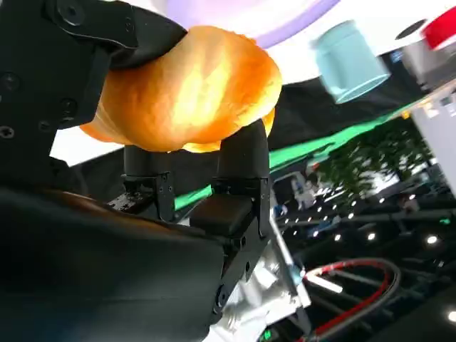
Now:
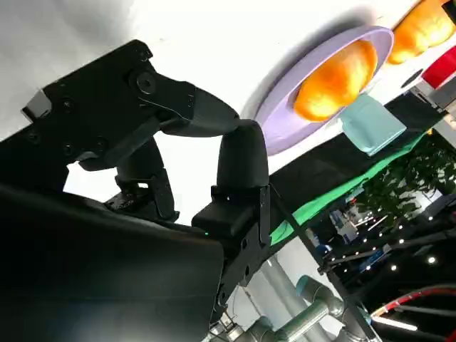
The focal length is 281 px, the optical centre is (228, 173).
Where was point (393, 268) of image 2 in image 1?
[337, 237]
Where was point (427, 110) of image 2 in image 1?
[410, 83]
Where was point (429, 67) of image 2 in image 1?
[435, 19]
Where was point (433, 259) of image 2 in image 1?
[373, 236]
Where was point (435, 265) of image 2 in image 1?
[373, 241]
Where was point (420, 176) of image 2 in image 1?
[385, 159]
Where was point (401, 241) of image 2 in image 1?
[350, 215]
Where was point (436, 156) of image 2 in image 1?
[404, 143]
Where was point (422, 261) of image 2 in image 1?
[363, 236]
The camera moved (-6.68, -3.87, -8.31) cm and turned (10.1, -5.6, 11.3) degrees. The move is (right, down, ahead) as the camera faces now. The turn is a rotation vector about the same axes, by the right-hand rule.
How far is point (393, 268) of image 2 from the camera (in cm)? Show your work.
Match in image 1: (337, 237)
Lens distortion: small
Corrected for the turn = (337, 237) rotated by (-10.1, 5.6, -11.3) degrees = (394, 268)
Disparity in x = 394 − 393 = 1 px, too small to triangulate
Depth ≈ 460.2 cm
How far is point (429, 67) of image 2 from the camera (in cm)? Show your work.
Match in image 1: (435, 19)
Lens distortion: small
Corrected for the turn = (435, 19) rotated by (-10.1, 5.6, -11.3) degrees = (429, 32)
Disparity in y = 32 − 67 = -35 px
Pixels from centre = 32 − 173 = -141 px
Depth = (focal length × move down − pixels from centre × move ahead) ÷ disparity = (281 × (-3.87) − (-141) × (-8.31)) ÷ (-35) = (-1087.47 − 1171.71) ÷ (-35) = -2259.18 ÷ (-35) = 64.5 cm
